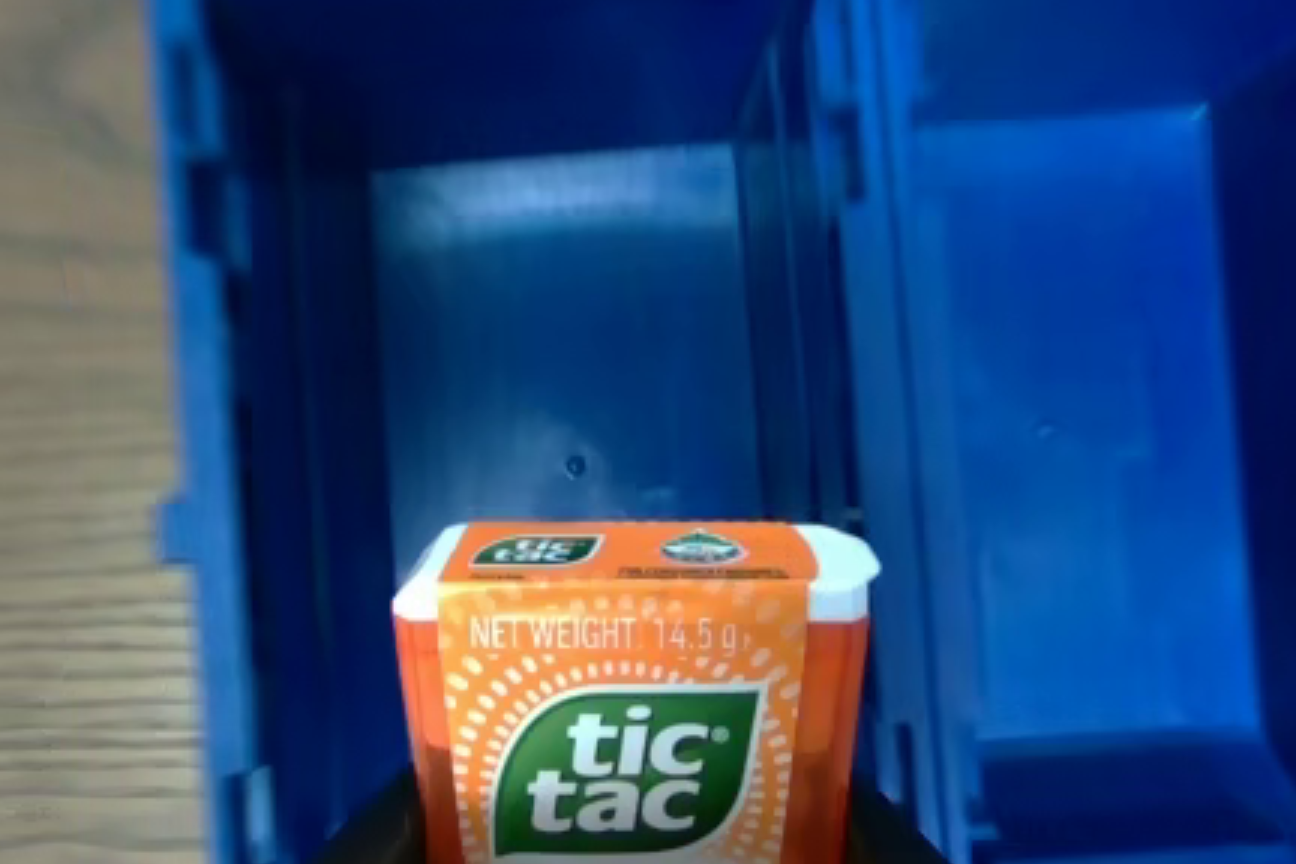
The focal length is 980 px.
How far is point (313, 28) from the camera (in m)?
0.154
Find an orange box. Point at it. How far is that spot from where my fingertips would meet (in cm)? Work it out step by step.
Where the fingertips would meet: at (617, 830), depth ~ 9.6 cm
Orange box: at (631, 652), depth ~ 7.6 cm
Ahead = object depth - fingertip depth = 7.6 - 9.6 = -2.0 cm
Right of the fingertips ~ 0.1 cm
Down from the fingertips ~ -2.1 cm
Straight-line distance = sqrt(ahead**2 + right**2 + down**2) = sqrt((-2.0)**2 + 0.1**2 + (-2.1)**2) = 2.9 cm
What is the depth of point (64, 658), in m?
0.215
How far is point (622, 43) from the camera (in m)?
0.168
